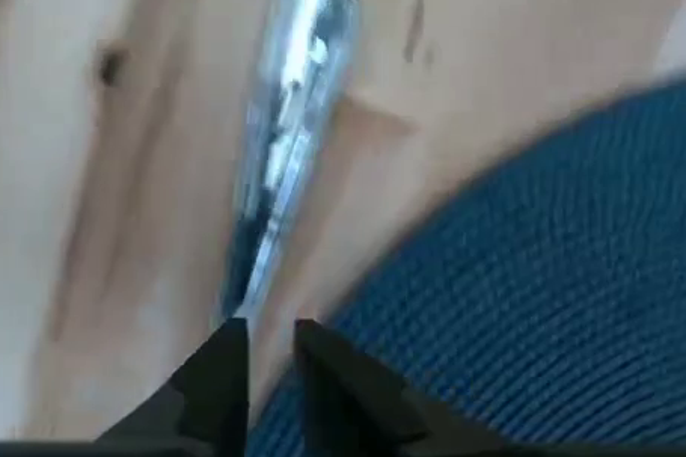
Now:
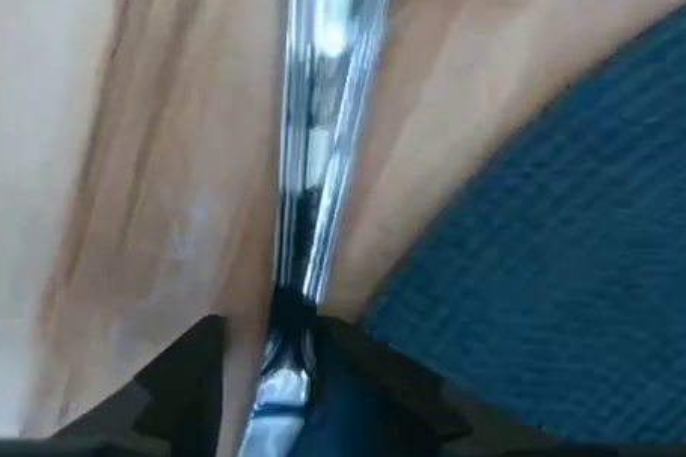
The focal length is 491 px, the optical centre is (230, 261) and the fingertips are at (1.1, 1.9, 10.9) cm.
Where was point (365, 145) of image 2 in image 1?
[296, 232]
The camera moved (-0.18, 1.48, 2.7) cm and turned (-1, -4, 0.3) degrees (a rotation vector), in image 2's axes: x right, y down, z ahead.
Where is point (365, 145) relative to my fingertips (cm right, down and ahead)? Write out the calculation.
Same point in image 1: (296, 232)
Lens distortion: small
Corrected for the turn = (296, 232) rotated by (1, 4, -0.3) degrees = (331, 223)
Shift in y = 223 - 145 = 78 px
Pixels from centre = 223 - 261 = -38 px
Depth = (focal length * move down - pixels from centre * move ahead) / shift = (491 * 1.48 - (-38) * 2.7) / 78 = (726.68 - (-102.6)) / 78 = 829.28 / 78 = 10.6 cm
Right of the camera = (x - centre x) * depth / focal length = (365 - 230) * 10.6 / 491 = 2.9 cm
Down from the camera = (y - centre y) * depth / focal length = (145 - 261) * 10.6 / 491 = -2.5 cm
Offset = (right, down, depth) - fingertips = (2.9, -2.5, 10.6) - (1.1, 1.9, 10.9) = (1.8, -4.4, -0.3) cm
Between the fingers? no
